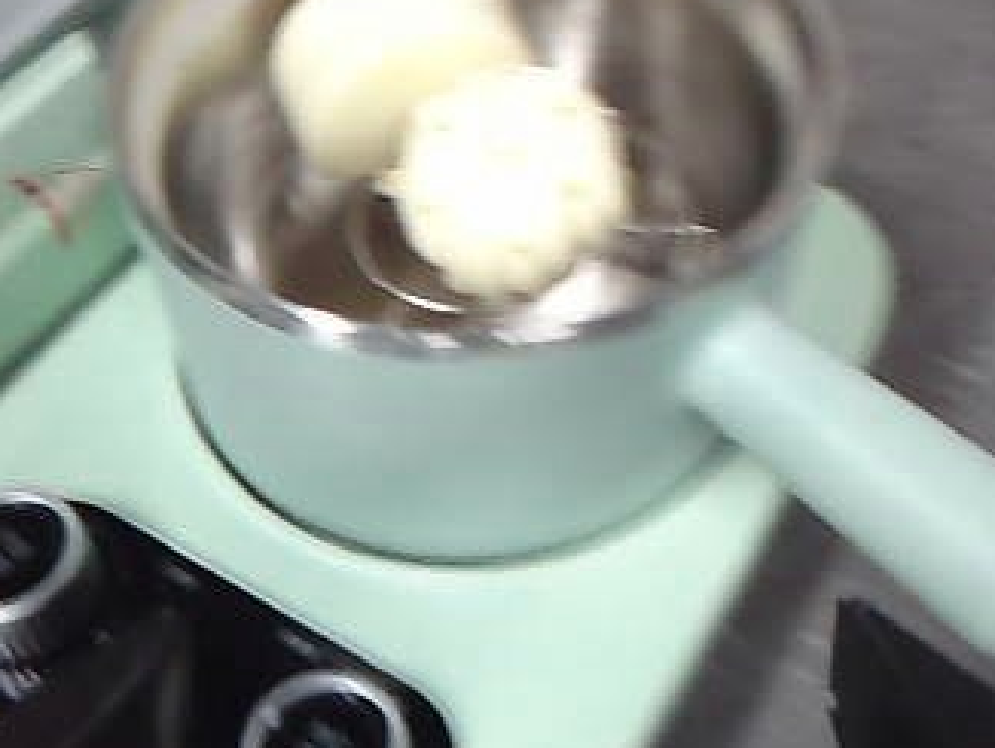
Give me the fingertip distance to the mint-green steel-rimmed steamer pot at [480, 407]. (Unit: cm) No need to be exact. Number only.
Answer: 15
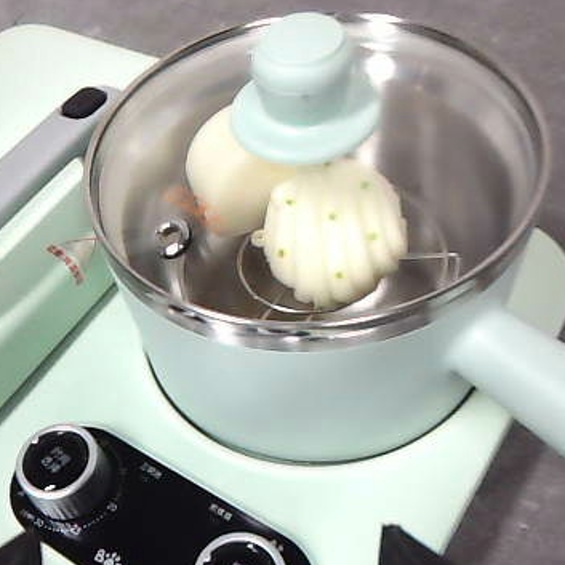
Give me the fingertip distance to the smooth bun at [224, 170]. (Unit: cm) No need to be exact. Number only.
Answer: 20
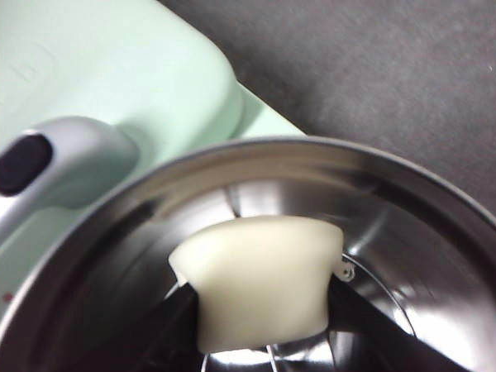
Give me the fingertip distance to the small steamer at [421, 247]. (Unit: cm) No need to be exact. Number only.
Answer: 5
